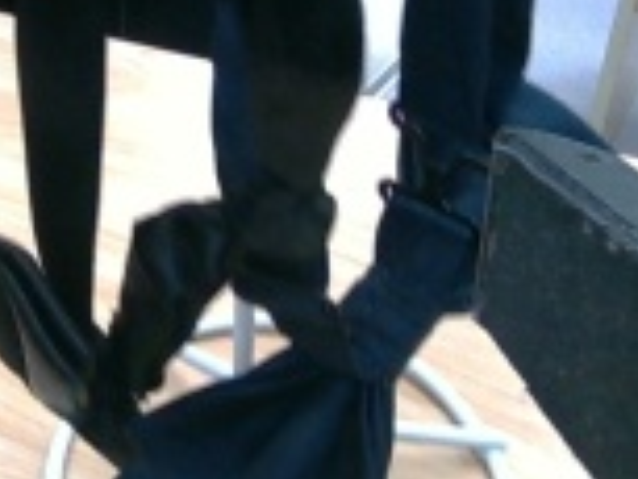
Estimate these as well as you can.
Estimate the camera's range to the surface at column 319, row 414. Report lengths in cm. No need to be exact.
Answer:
around 18 cm
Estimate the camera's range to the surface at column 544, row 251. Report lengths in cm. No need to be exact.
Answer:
around 10 cm
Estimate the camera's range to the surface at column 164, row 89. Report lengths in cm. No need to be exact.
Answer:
around 48 cm
